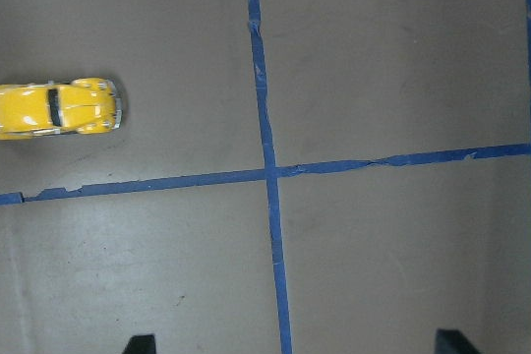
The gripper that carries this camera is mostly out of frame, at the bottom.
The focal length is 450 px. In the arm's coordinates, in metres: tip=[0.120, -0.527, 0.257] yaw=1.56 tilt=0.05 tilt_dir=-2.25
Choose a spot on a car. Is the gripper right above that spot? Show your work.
Car: pixel (85, 104)
Going straight down, the gripper lands at: (284, 223)
Gap right in the picture ≈ -0.167 m
Gap up in the picture ≈ 0.109 m
Picture right, in the arm's axes = (cos(yaw), sin(yaw)) = (cos(1.56), sin(1.56)) = (0.011, 1.000)
Picture up, in the arm's axes = (-sin(yaw), cos(yaw)) = (-1.000, 0.011)
Move = gap right × picture right + gap up × picture up = -0.167 × (0.011, 1.000) + 0.109 × (-1.000, 0.011) = (-0.111, -0.166) m
Target = tip + move = (0.120, -0.527) + (-0.111, -0.166) = (0.009, -0.693) m
Distance to move = √((-0.111)² + (-0.166)²) = 0.200 m
Lined up (within 0.02 m)? 0.200 ≥ 0.02, so no
